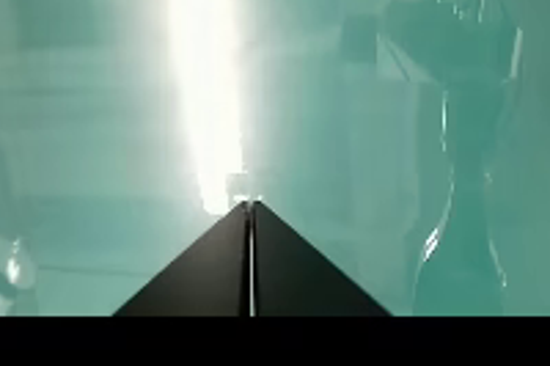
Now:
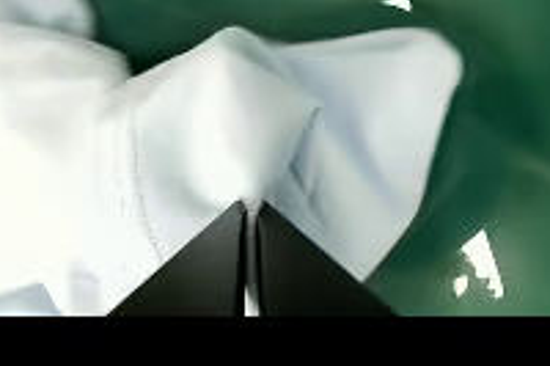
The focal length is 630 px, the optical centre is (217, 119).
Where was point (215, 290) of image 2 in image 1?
on the gripper
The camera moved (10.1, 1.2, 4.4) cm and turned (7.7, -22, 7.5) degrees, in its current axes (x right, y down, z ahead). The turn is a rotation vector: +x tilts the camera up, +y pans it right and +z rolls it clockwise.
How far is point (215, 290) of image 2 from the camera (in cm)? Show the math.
Same point in image 1: it moves with the camera, so can't triangulate
Depth ~ 13.7 cm
